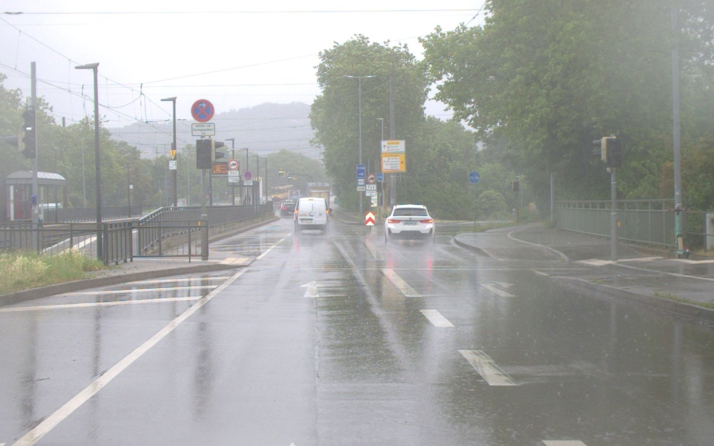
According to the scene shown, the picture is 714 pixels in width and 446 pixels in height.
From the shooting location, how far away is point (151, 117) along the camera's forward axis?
124 ft

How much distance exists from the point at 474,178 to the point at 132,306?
53.5m

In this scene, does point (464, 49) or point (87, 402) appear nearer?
point (87, 402)

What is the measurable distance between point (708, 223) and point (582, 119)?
27.2 m

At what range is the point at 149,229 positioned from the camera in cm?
3602

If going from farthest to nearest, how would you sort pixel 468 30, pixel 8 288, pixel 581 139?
1. pixel 468 30
2. pixel 581 139
3. pixel 8 288

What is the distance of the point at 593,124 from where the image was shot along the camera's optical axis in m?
65.0

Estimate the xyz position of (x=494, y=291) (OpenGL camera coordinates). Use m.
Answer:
(6.81, -3.40, -74.69)

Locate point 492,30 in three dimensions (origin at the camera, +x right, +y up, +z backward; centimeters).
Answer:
(631, 889, -6973)

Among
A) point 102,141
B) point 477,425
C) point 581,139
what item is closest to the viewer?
point 477,425

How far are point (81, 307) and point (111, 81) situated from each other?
1398cm

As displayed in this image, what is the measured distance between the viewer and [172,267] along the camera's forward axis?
3221cm

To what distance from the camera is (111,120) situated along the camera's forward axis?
3479 cm

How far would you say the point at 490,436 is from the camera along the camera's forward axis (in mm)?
10010

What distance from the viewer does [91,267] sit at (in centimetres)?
2898

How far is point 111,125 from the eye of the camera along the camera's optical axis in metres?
34.8

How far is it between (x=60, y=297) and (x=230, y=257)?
16.2 meters

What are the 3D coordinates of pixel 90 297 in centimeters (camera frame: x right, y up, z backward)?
(-425, -118, -2402)

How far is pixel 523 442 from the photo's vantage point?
32.1 ft

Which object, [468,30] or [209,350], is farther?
[468,30]

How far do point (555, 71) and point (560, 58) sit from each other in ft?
12.9

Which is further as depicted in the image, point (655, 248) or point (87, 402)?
point (655, 248)

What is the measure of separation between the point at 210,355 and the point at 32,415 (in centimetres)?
2730
